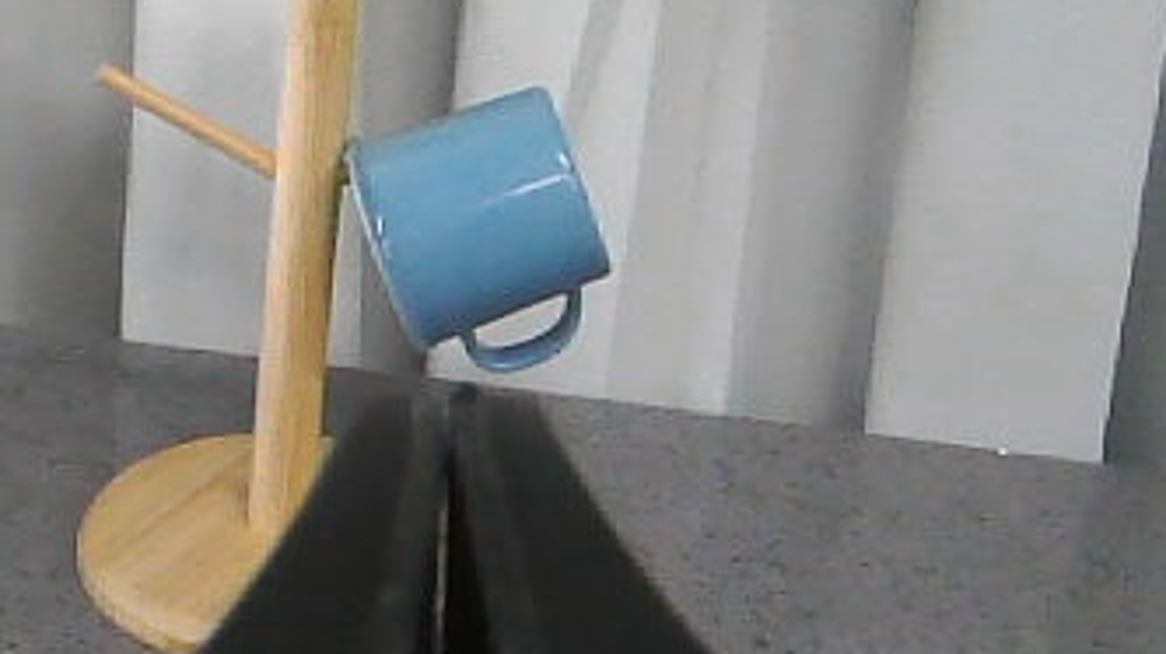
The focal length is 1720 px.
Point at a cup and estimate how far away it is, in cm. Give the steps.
Location: (474, 208)
Edges: (382, 273), (591, 203)
Span in the image = sqrt((591 - 382)^2 + (273 - 203)^2) = 220 px
Physical span: about 6.8 cm
Distance from the camera = focal length * physical span / span in the image = 1720 * 6.8 / 220 = 53.2 cm
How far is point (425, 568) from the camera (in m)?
0.091
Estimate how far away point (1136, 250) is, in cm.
69.0
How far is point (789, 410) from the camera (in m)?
0.727
